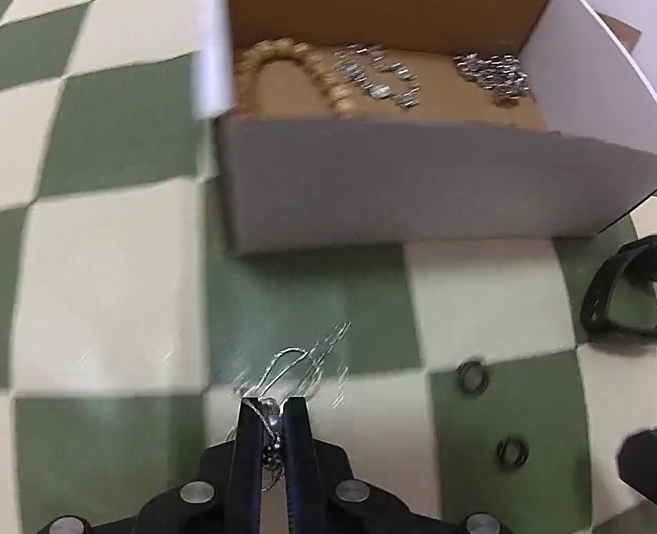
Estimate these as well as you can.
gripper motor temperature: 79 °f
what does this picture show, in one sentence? a robot gripper holds a silvery chain in front of an open box of jewelry on a checkered surface.
what depth is the box at (431, 191) at
Use cm. A rough figure will do. 13
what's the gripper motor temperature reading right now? 79 °f
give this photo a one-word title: jewelry
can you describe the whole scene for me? a black gripper is holding a tangled silvery chain over a green and cream checkered surface. behind it is an open box with a tan beaded bracelet and some silver jewelry inside. two small black rings and a black strap-like object are off to the right.
Camera distance of the point at (284, 229) (cm)? A rough figure will do. 14
Could you tell me how far apart the box at (431, 191) and the point at (575, 365) really are (cm)? A rough figure will do. 10
Please report the distance between the lens and the point at (575, 365). Use cm. A rough figure will do. 16
